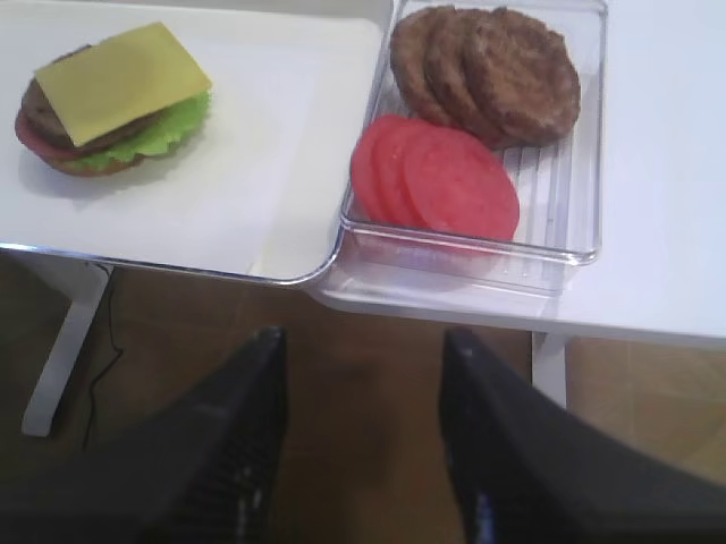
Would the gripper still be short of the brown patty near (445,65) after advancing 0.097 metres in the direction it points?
Yes.
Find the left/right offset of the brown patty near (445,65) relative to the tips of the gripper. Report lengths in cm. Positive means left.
-4.8
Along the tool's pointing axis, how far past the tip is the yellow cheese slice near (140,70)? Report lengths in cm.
27.4
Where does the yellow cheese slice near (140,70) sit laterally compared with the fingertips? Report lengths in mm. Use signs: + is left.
+143
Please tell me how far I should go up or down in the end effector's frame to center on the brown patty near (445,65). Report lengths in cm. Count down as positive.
-5.2
